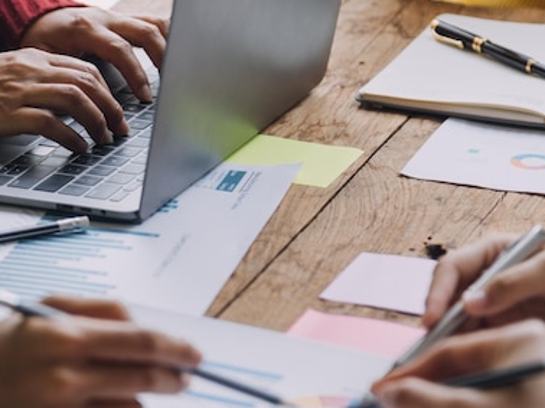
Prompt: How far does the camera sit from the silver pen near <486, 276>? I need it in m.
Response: 0.968 meters.

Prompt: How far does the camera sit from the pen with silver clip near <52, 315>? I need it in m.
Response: 0.920 meters.

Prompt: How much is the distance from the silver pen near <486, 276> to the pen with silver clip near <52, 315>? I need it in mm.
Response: 227 millimeters.

